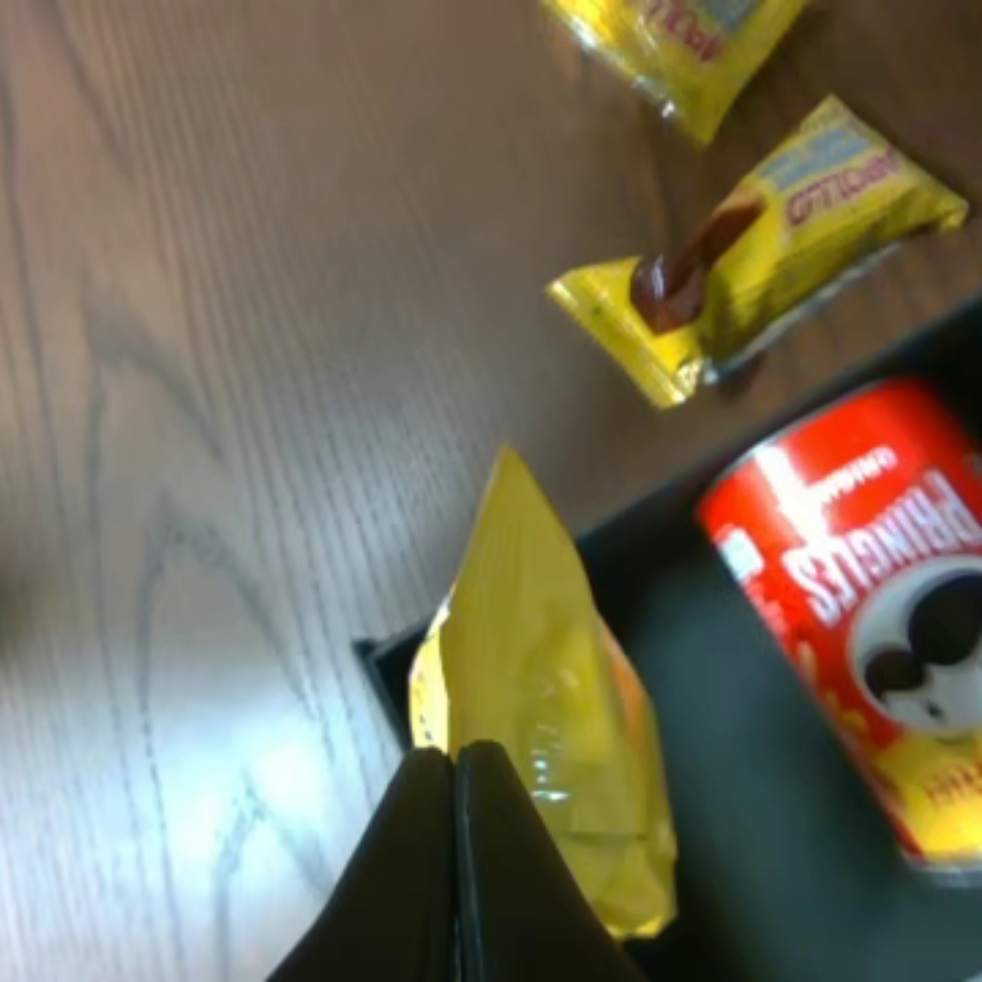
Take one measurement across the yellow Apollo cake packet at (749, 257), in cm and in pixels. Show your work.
True size ≈ 10.0 cm
Opposite edges: (609, 352), (901, 156)
Size in the image = sqrt((901 - 609)^2 + (352 - 156)^2) = 352 px
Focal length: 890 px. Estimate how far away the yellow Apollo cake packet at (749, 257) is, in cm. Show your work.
Depth = focal length * true size / size in the image = 890 * 10.0 / 352 = 25.3 cm
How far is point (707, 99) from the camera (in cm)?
28.7
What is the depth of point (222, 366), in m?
0.36
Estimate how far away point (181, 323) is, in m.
0.37
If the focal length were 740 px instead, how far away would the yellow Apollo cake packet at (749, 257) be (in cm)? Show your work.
Depth = focal length * true size / size in the image = 740 * 10.0 / 352 = 21.0 cm
